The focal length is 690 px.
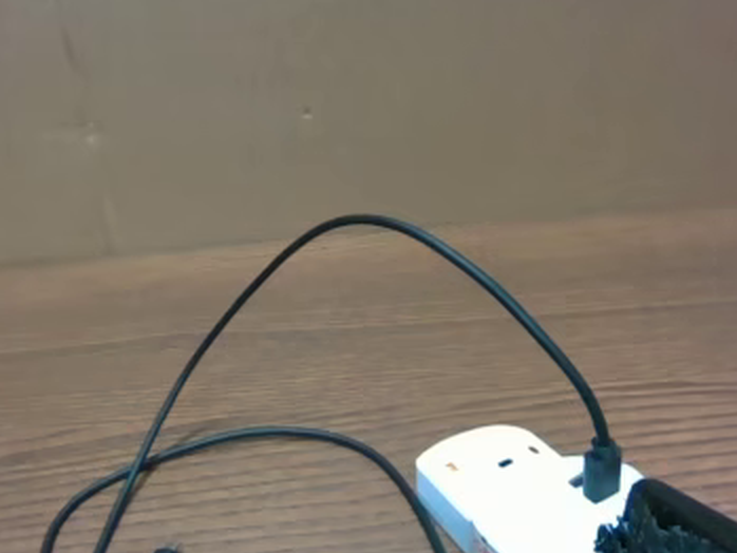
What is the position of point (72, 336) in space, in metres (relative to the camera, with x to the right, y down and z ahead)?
(-0.224, 0.046, 0.497)

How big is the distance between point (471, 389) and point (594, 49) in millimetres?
336

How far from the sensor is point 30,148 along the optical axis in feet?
1.901

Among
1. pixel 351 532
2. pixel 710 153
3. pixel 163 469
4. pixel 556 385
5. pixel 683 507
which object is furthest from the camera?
pixel 710 153

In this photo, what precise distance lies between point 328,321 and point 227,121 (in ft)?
0.694

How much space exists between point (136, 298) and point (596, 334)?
13.68 inches

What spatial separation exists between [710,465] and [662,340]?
0.118m

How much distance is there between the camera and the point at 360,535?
32.3 centimetres

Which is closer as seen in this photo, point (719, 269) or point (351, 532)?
point (351, 532)

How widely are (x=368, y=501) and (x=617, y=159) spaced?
42.9 cm

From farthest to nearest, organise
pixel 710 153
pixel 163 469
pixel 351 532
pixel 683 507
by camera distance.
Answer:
1. pixel 710 153
2. pixel 163 469
3. pixel 351 532
4. pixel 683 507

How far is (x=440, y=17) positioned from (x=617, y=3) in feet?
0.476

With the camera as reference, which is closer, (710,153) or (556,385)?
(556,385)

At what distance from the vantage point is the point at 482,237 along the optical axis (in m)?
0.624

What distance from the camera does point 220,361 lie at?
1.500ft

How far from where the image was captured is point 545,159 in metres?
0.632

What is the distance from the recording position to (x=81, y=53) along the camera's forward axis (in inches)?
21.66

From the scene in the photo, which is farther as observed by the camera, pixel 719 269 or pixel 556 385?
pixel 719 269

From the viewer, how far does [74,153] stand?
585mm

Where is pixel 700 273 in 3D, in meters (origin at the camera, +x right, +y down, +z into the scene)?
(0.246, -0.003, 0.544)

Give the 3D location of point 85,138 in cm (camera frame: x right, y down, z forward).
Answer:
(-25.1, -12.3, 58.0)

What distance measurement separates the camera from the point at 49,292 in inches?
22.24

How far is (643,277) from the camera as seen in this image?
54.4 centimetres
